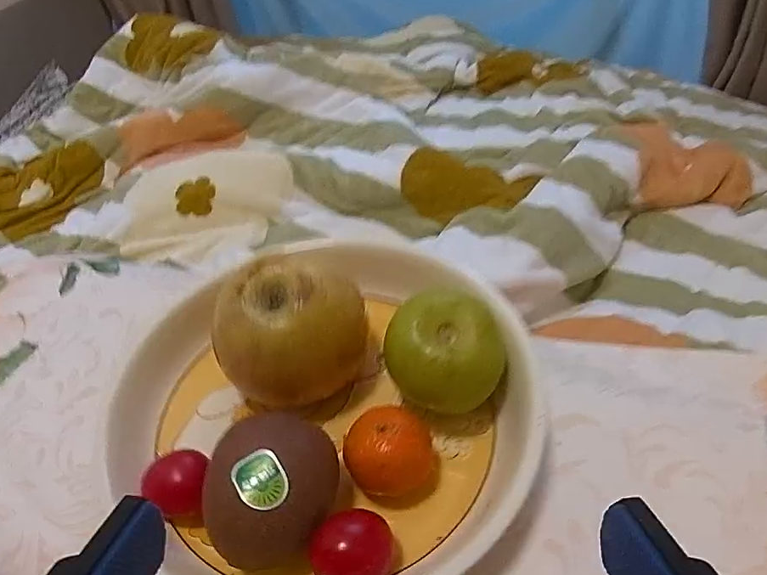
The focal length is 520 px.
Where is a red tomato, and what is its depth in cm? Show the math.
Location: (352, 548)
Edges: (311, 567), (394, 539)
Apparent size = √((394 - 311)² + (567 - 539)²) = 88 px
Physical size ≈ 3.1 cm
Depth = focal length × physical size / apparent size = 520 × 3.1 / 88 = 18.3 cm
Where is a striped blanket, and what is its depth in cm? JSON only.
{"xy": [634, 206], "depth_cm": 60.7}
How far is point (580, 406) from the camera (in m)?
0.23
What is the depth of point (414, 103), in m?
0.86
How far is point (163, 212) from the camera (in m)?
0.69
